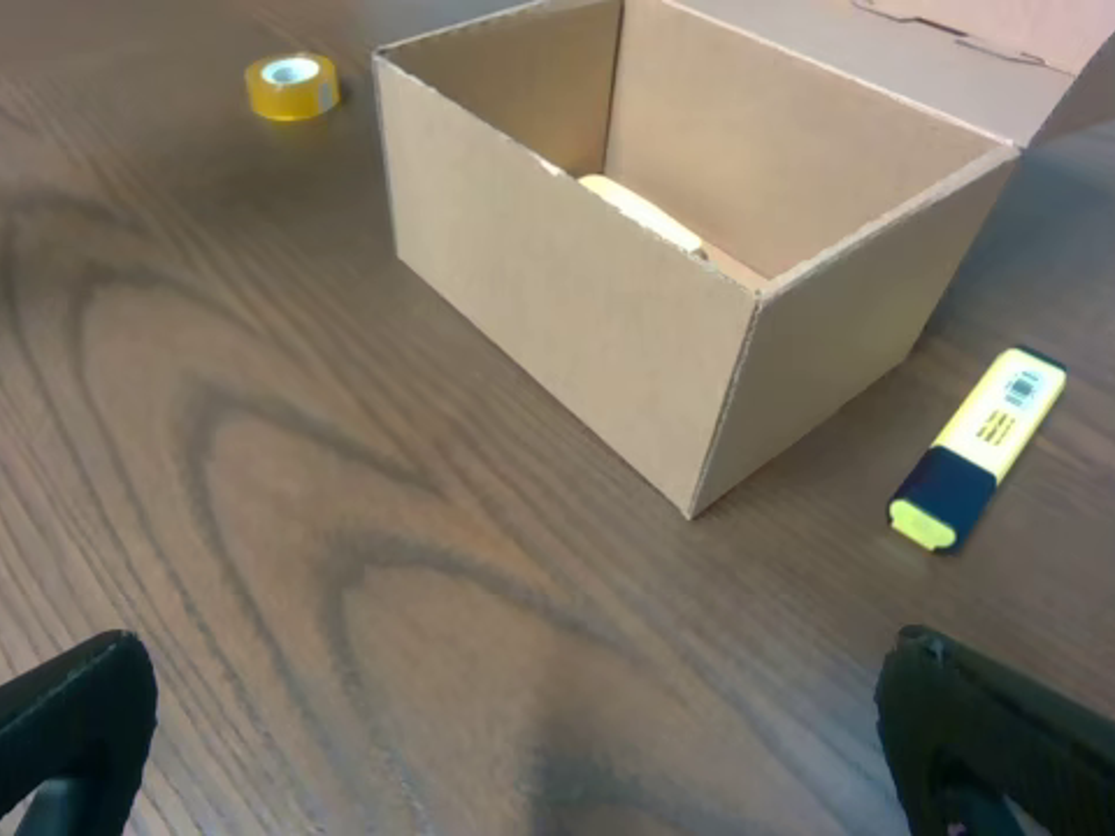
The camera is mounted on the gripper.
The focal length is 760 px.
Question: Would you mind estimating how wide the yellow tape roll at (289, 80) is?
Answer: Probably around 5 cm.

